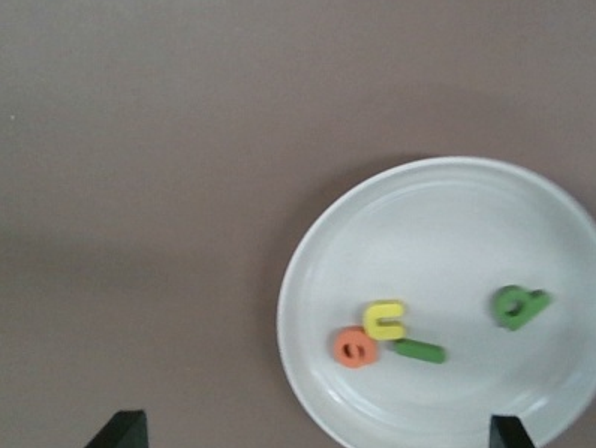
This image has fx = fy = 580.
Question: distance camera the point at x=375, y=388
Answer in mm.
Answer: approx. 370 millimetres

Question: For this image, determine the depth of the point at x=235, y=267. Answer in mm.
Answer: approx. 362 millimetres

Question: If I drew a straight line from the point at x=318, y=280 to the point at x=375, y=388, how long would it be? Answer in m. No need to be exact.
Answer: approx. 0.08 metres

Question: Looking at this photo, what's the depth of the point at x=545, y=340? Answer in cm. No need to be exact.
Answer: approx. 35 centimetres

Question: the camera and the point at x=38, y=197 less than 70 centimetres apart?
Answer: yes

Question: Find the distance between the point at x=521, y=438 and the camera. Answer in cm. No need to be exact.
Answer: approx. 13 centimetres

